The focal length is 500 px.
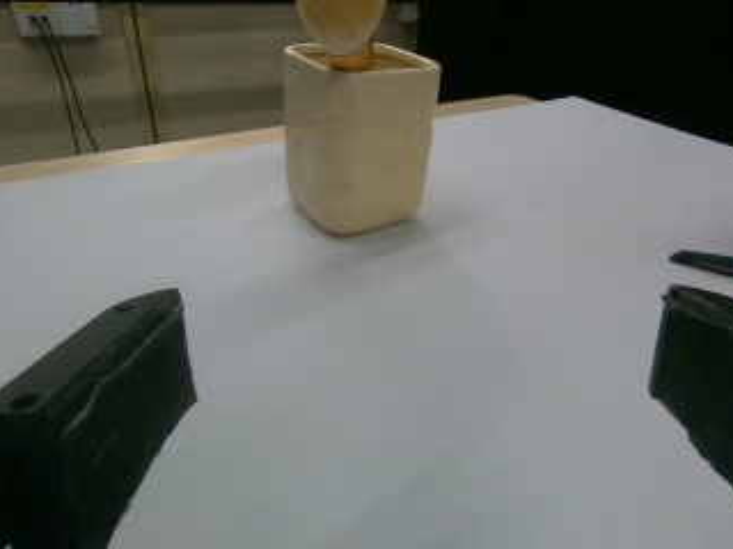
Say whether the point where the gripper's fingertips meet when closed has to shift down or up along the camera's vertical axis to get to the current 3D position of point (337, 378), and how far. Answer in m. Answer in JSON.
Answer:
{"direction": "down", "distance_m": 0.041}

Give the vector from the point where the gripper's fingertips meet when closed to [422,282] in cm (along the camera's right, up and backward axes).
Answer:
(2.3, 0.3, -18.9)

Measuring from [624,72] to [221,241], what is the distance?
1.155m

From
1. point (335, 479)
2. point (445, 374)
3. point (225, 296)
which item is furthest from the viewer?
point (225, 296)

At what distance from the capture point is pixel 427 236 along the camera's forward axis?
1.142ft

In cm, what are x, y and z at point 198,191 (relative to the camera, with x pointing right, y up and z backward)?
(-13.0, 6.5, -38.5)

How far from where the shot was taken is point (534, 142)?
52.9 centimetres

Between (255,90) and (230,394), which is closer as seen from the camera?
(230,394)

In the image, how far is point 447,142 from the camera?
0.510 m

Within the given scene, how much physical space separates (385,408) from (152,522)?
100mm

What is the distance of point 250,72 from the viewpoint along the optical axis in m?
1.520

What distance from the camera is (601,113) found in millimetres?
648

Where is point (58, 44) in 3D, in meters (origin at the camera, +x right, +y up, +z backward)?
(-0.737, 0.551, -1.187)

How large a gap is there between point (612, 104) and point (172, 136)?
3.937ft

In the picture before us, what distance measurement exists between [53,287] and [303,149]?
166 millimetres

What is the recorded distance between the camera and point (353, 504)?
18.2cm

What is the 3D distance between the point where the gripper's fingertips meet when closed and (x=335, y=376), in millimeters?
129

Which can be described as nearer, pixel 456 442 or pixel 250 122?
pixel 456 442

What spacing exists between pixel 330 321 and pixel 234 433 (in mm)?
83

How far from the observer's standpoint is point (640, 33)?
1.075 metres

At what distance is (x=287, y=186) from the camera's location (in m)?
0.366

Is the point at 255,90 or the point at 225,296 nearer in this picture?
the point at 225,296

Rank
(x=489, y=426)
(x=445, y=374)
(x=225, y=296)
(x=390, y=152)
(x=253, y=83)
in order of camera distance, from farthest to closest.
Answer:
(x=253, y=83) → (x=390, y=152) → (x=225, y=296) → (x=445, y=374) → (x=489, y=426)

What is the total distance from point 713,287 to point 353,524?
28.4 centimetres

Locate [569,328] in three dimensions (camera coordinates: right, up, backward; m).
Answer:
(0.113, -0.030, -0.274)

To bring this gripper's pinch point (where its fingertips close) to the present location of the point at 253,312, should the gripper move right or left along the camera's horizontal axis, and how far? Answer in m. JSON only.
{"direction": "left", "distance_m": 0.072}

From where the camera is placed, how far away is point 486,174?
1.472ft
